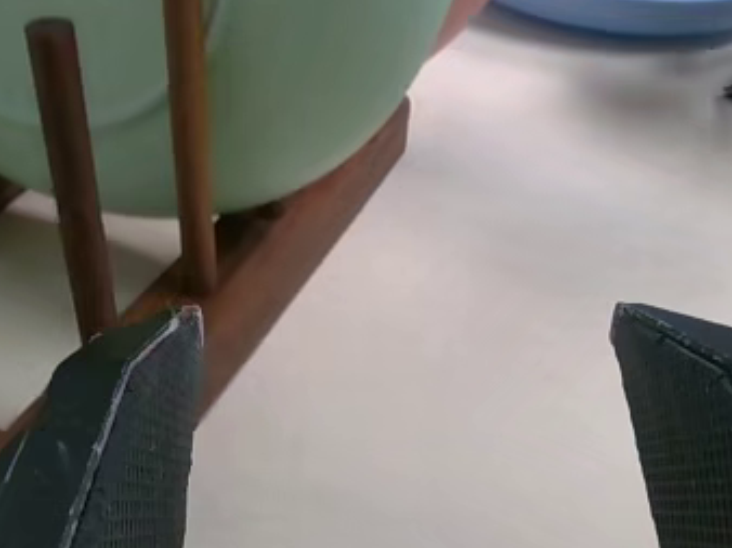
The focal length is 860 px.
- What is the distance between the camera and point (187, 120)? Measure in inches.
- Its depth is about 6.8 inches.
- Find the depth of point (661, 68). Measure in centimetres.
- 38.0 centimetres from the camera.
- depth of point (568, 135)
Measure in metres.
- 0.323 metres from the camera.
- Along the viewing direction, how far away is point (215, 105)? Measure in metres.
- About 0.180 metres.
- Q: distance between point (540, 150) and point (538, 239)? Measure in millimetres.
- Roughly 59 millimetres.
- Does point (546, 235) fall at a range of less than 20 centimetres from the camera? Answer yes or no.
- no
